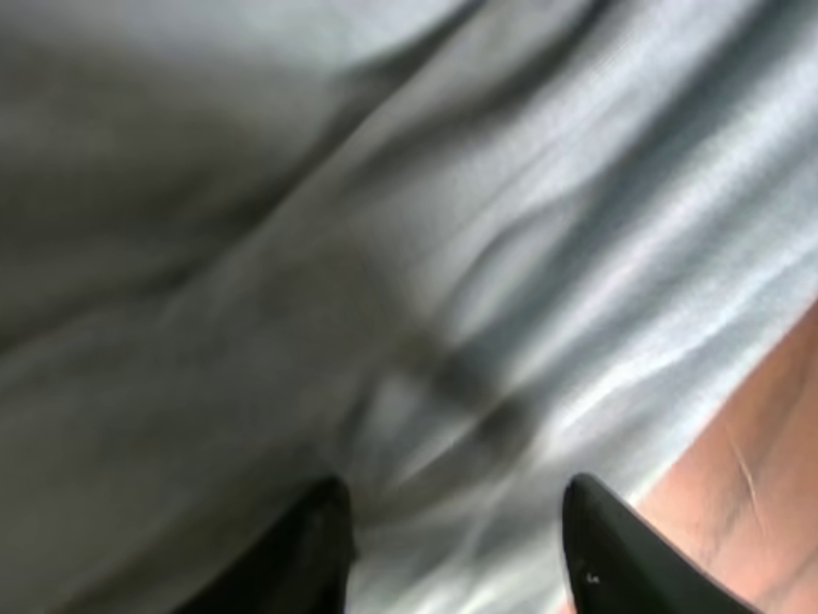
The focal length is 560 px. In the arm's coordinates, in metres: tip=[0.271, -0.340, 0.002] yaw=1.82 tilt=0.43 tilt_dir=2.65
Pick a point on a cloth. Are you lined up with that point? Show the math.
Cloth: at (406, 246)
Where the gripper would land: (436, 477)
Offset right in the image ≈ -0.005 m
Offset up in the image ≈ 0.044 m
Image right, in the arm's axes = (cos(yaw), sin(yaw)) = (cos(1.82), sin(1.82)) = (-0.247, 0.969)
Image up, in the arm's axes = (-sin(yaw), cos(yaw)) = (-0.969, -0.247)
Move = offset right × image right + offset up × image up = -0.005 × (-0.247, 0.969) + 0.044 × (-0.969, -0.247) = (-0.041, -0.016) m
New position = tip + move = (0.271, -0.340) + (-0.041, -0.016) = (0.230, -0.356) m
Length of the move = √((-0.041)² + (-0.016)²) = 0.044 m
Lined up (within 0.02 m)? 0.044 ≥ 0.02, so no
